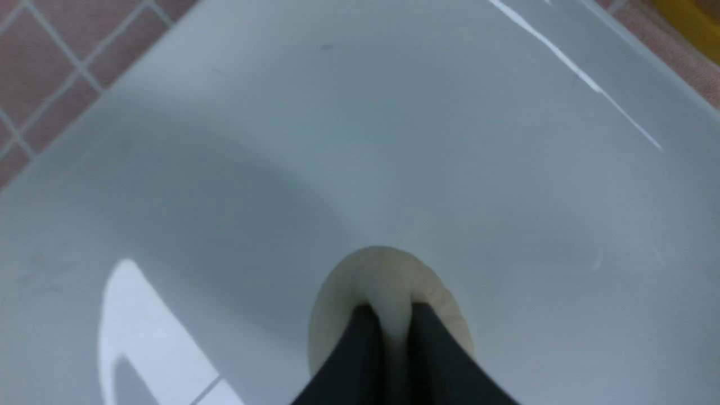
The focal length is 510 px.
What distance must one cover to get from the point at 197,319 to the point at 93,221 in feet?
0.20

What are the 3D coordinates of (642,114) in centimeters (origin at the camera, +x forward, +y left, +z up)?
(16.6, -8.8, 3.2)

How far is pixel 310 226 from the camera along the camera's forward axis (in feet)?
0.63

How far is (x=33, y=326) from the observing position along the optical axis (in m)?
0.21

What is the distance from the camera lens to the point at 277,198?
0.639 ft

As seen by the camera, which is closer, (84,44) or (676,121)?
(676,121)

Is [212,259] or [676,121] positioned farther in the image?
[212,259]

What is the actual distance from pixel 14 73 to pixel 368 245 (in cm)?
18.7

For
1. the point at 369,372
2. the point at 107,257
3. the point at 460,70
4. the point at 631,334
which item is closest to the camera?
the point at 369,372

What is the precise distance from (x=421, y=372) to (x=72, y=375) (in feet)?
0.57

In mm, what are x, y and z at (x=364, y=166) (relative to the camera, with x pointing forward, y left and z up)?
(189, 2, 17)

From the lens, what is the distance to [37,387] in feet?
0.67

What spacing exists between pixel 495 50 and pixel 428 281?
0.09 m

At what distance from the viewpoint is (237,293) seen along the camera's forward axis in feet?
0.63

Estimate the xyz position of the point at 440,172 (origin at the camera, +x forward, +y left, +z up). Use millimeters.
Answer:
(183, -25, 14)

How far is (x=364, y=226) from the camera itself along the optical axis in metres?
0.19

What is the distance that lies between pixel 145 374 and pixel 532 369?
14.3cm

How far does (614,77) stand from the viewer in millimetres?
170

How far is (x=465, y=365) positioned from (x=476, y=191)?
10.1 cm

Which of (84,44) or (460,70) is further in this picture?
(84,44)

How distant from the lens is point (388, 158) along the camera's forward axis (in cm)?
18.8

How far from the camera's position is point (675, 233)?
0.530ft

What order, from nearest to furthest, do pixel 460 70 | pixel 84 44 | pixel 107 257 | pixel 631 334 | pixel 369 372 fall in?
1. pixel 369 372
2. pixel 631 334
3. pixel 460 70
4. pixel 107 257
5. pixel 84 44
